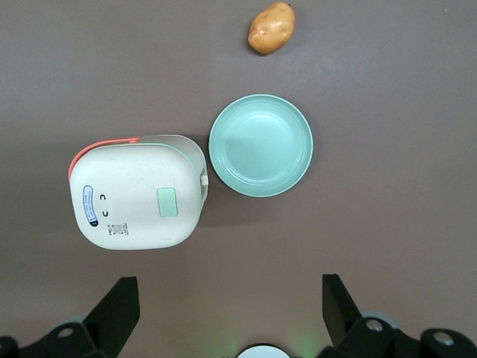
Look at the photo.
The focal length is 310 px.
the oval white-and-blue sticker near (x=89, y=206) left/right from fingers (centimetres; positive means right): -23
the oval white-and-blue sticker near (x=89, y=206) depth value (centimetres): 45
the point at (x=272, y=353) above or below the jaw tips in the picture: below
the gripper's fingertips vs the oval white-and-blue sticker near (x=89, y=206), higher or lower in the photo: lower
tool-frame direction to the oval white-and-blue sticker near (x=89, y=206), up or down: down
